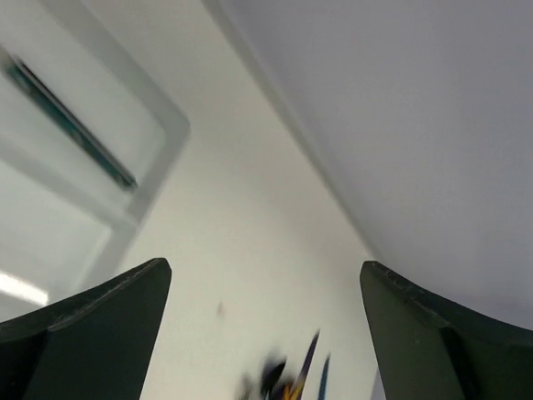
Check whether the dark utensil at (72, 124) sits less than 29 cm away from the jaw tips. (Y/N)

Y

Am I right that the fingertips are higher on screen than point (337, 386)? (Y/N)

Y

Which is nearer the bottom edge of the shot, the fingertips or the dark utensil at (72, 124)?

the fingertips

